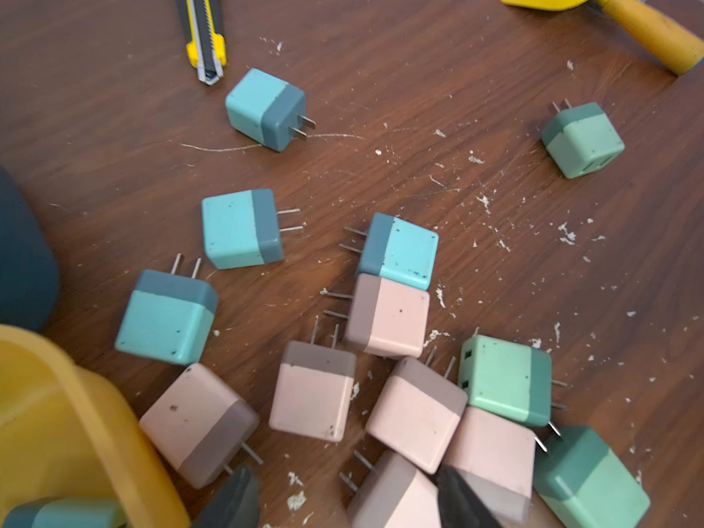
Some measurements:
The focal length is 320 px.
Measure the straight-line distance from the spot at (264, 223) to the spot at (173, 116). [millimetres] Roughly 134 millimetres
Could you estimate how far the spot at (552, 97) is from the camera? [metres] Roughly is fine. Roughly 0.32 metres
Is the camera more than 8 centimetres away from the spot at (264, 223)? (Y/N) Y
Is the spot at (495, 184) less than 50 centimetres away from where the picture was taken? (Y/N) Y
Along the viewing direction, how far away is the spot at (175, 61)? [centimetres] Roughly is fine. Roughly 28 centimetres
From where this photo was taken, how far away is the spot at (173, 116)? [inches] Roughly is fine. Roughly 10 inches
